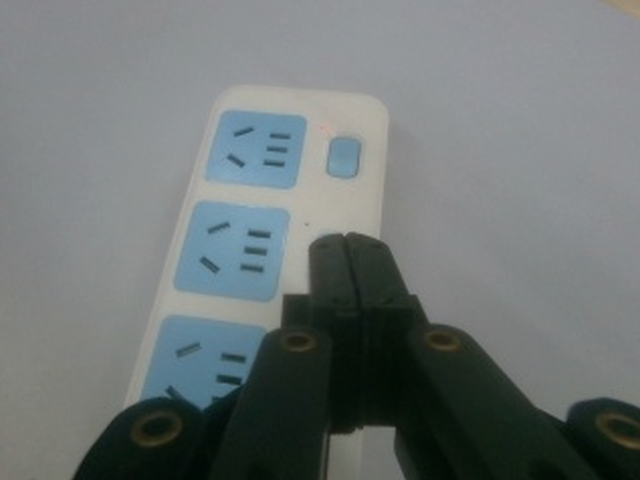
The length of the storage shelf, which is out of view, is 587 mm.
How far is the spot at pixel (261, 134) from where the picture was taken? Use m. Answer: 0.168 meters.
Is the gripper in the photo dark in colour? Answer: Yes, the gripper is dark in colour.
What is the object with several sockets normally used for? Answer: Supplying electricity to multiple devices
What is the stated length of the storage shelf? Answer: 587 mm
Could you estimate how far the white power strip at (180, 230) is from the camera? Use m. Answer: Roughly 0.150 meters from the viewpoint.
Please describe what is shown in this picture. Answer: A black robotic gripper is positioned above a white power strip with blue socket panels, which rests on a plain greyish surface.
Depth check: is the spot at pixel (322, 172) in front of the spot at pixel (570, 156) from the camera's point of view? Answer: yep
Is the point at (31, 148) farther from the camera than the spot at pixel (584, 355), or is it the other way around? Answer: The point at (31, 148).
